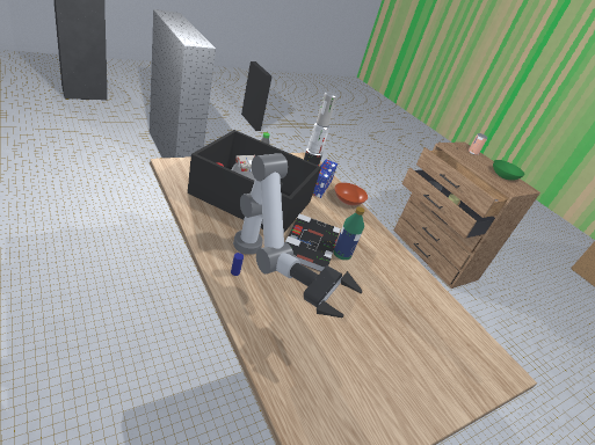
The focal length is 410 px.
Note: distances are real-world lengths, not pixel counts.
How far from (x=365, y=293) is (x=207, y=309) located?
967mm

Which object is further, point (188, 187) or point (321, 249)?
point (188, 187)

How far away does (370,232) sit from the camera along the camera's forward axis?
5.362 ft

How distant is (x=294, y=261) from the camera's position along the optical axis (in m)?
1.092

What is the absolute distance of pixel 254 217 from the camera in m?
1.284

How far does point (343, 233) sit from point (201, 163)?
1.841ft

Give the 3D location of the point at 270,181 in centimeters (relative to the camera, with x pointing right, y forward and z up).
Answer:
(-7.6, 115.3, 11.7)

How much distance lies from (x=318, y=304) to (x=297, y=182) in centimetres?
74.8

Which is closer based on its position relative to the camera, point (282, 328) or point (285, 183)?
point (282, 328)

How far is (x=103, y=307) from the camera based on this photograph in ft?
6.166

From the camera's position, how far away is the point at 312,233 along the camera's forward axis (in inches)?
58.75

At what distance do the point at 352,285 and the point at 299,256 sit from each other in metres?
0.359

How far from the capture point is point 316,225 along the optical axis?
153.8cm

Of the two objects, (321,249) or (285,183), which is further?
(285,183)

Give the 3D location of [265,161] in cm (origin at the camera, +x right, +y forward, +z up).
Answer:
(-9.1, 114.2, 17.1)

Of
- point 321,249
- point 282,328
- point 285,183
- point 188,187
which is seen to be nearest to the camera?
point 282,328

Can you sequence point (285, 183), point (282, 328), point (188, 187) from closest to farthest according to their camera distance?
point (282, 328) < point (188, 187) < point (285, 183)

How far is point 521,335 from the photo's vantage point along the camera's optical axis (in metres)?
2.426

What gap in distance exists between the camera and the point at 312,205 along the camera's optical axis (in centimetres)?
168.5

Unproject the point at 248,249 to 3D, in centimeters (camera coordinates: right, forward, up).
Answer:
(-16.0, 133.7, -8.9)

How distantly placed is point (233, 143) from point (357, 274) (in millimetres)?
753

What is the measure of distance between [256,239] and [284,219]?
0.128 meters

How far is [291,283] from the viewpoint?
130.0cm
